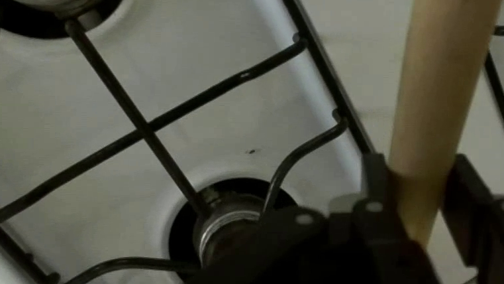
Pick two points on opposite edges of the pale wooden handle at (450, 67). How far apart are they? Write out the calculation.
Physical size ≈ 2.0 cm
Endpoints: (403, 58), (480, 73)
Size in the image = √((480 − 403)² + (73 − 58)²) = 78 px
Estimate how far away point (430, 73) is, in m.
0.125
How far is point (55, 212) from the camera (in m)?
0.313
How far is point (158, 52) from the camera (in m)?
0.308
